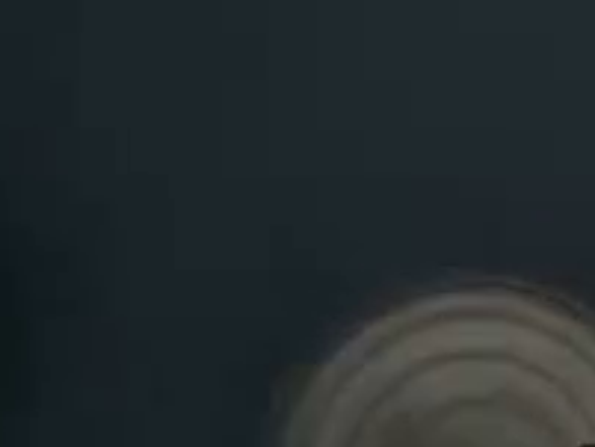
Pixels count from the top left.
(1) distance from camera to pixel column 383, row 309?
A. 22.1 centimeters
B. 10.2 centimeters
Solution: A. 22.1 centimeters
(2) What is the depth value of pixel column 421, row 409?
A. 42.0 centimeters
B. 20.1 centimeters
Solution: B. 20.1 centimeters
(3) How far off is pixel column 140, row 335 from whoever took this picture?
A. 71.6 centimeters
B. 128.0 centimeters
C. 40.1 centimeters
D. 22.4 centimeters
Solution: D. 22.4 centimeters
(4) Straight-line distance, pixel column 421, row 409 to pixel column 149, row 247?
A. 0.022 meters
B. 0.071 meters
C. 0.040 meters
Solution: B. 0.071 meters
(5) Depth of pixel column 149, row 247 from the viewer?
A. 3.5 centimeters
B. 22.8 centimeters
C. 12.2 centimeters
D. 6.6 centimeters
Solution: B. 22.8 centimeters
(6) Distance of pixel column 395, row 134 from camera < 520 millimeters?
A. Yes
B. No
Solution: A. Yes
